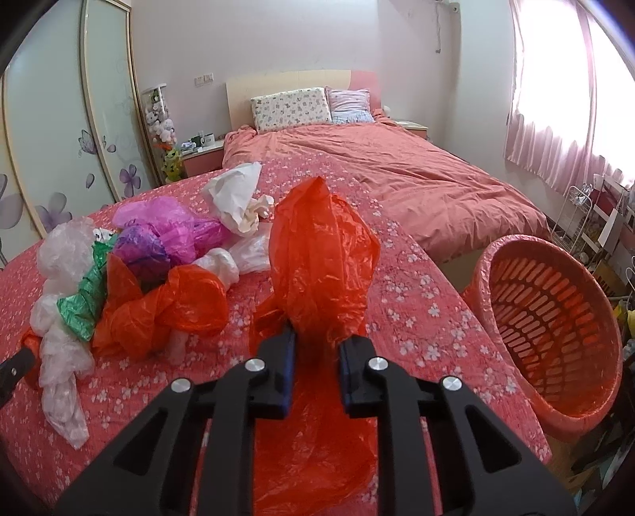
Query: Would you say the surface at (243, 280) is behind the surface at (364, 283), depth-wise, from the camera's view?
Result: Yes
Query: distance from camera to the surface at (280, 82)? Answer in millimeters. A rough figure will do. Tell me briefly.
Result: Maybe 1776 mm.
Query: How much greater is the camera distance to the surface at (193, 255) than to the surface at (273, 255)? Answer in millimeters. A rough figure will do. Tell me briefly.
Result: 79 mm more distance.
